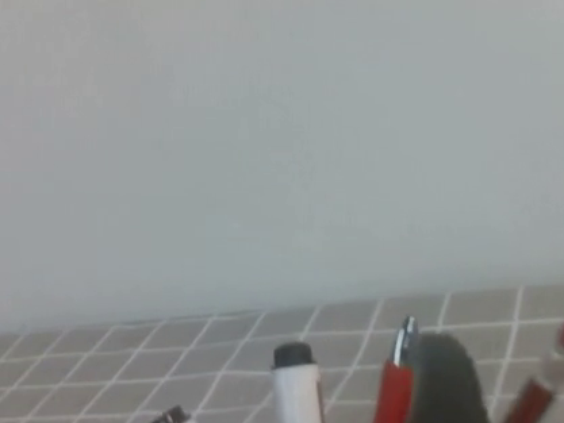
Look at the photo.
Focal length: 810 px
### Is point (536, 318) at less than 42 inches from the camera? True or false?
true

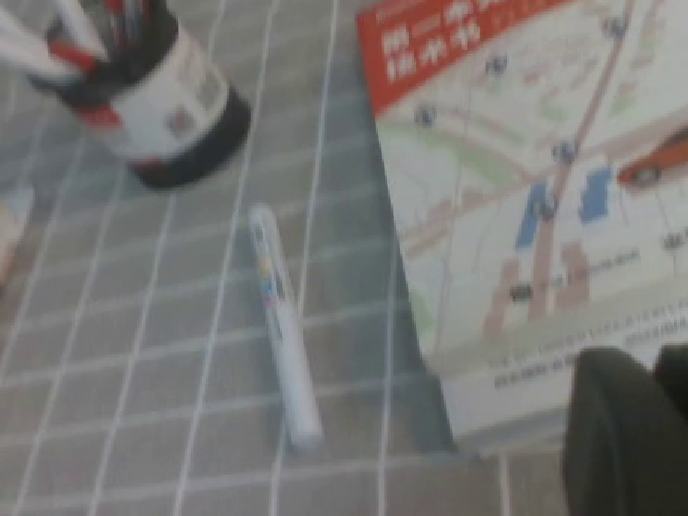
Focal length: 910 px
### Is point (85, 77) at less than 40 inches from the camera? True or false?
true

